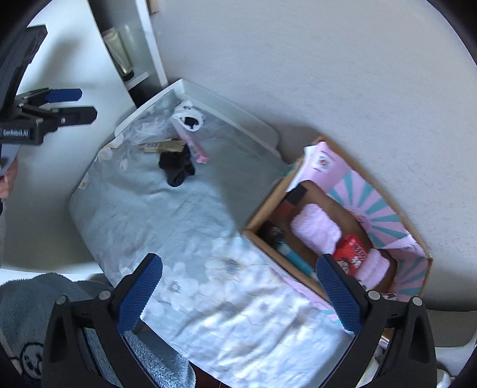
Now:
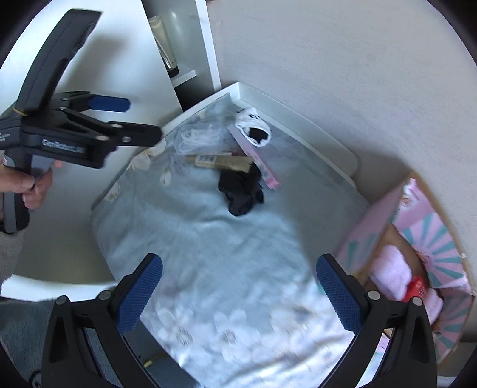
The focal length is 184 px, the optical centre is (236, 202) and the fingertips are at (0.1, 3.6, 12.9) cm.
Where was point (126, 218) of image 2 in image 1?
[95, 200]
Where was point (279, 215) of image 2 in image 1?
[208, 184]
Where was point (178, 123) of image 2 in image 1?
[132, 119]
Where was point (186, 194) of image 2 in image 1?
[138, 175]
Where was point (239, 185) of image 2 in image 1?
[172, 162]
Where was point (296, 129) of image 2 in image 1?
[228, 114]
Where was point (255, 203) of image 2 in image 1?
[187, 175]
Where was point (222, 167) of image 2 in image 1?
[163, 150]
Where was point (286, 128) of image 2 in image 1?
[220, 114]
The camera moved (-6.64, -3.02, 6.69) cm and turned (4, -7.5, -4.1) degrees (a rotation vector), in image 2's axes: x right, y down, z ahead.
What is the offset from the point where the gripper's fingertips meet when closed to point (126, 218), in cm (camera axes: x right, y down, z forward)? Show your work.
Same point in image 1: (95, 200)
Lens distortion: too large to triangulate
Estimated depth ≈ 26.5 cm
Right of the camera ≈ -18.3 cm
Down from the camera ≈ 2.7 cm
From the fingertips = (right, down, depth) − fingertips = (-18.3, 2.7, 26.5) − (0.1, 3.6, 12.9) = (-18.4, -0.9, 13.6) cm
If I closed now, would that point be between the fingertips? no
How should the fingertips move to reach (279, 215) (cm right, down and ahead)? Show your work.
Same point in image 1: (208, 184)
Lens distortion: small
Without the rotation = (208, 184) rotated by (-4, 7.5, 4.1) degrees = (233, 196)
Parallax in x = 233 − 279 = -46 px
Pixels from centre = 233 − 236 = -3 px
Depth = (focal length × move right − pixels from centre × move ahead) ÷ parallax = (184 × (-6.64) − (-3) × 6.69) ÷ (-46) = (-1221.76 − (-20.07)) ÷ (-46) = -1201.69 ÷ (-46) = 26.1 cm
Right of the camera = (x − centre x) × depth ÷ focal length = (279 − 236) × 26.1 ÷ 184 = 6.1 cm
Down from the camera = (y − centre y) × depth ÷ focal length = (215 − 202) × 26.1 ÷ 184 = 1.8 cm
From the fingertips = (right, down, depth) − fingertips = (6.1, 1.8, 26.1) − (0.1, 3.6, 12.9) = (6.0, -1.8, 13.2) cm
If I closed now, would that point be between the fingertips? no
